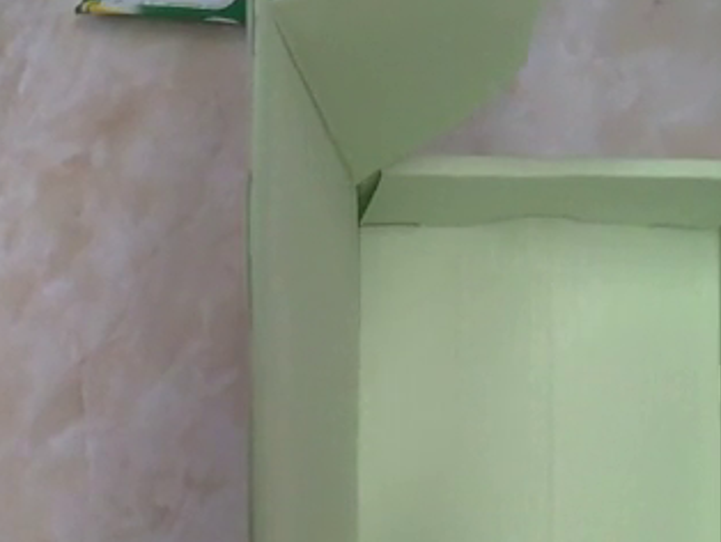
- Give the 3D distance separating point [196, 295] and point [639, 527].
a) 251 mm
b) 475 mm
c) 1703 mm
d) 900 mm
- a
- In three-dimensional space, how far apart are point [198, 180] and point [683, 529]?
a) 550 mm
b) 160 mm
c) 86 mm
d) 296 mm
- d
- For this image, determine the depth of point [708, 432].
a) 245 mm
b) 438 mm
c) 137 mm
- a
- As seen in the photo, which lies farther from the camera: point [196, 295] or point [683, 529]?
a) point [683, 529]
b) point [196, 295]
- b
